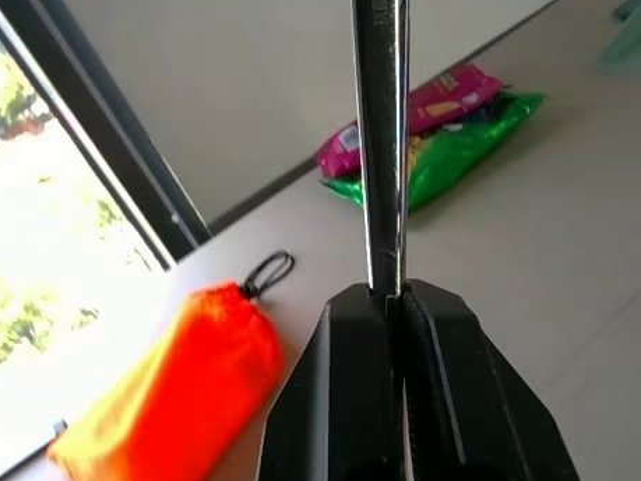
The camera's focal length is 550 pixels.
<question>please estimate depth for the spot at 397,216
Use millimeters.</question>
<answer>Around 91 mm.</answer>
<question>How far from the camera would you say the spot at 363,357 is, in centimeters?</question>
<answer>Somewhere near 7.0 cm.</answer>
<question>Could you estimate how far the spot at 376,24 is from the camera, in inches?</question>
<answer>That's 3.4 in.</answer>
